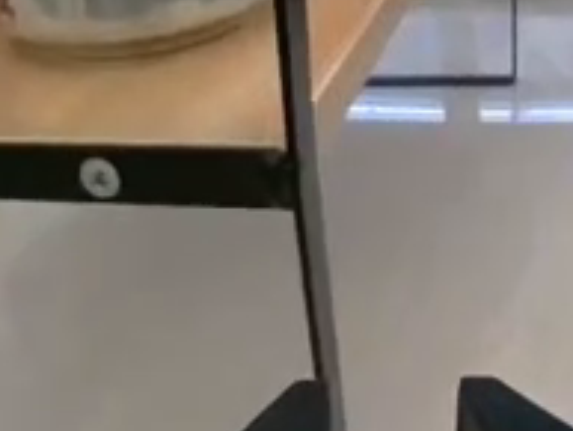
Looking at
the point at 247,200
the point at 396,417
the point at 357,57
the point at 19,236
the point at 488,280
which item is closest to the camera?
the point at 247,200

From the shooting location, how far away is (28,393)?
35.1 cm

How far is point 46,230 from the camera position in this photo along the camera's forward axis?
1.531 feet

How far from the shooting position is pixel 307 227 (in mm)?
163

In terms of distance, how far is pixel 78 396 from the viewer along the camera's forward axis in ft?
1.140

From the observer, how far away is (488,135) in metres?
0.501

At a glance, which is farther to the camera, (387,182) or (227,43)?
(387,182)

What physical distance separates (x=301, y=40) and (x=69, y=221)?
338mm

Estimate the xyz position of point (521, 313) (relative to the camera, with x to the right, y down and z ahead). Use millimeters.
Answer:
(88, 37, 362)

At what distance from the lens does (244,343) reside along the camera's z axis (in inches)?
14.34

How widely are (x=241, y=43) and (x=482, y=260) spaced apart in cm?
22.3

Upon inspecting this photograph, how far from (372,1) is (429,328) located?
0.556 ft

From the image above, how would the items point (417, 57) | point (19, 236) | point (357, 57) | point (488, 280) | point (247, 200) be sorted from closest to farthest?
point (247, 200)
point (357, 57)
point (488, 280)
point (19, 236)
point (417, 57)

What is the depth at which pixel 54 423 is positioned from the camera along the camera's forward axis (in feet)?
1.100

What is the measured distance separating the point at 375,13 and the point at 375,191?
24.8 cm

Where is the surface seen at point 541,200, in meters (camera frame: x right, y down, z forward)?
(0.115, -0.006, 0.435)

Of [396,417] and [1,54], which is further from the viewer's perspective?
[396,417]

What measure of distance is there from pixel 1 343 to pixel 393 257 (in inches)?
6.49

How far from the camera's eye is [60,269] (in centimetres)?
43.2

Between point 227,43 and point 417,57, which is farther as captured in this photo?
point 417,57

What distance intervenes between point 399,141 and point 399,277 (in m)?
0.130

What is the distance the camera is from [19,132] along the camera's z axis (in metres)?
0.174

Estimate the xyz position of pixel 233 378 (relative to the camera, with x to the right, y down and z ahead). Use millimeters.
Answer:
(-19, 59, 346)
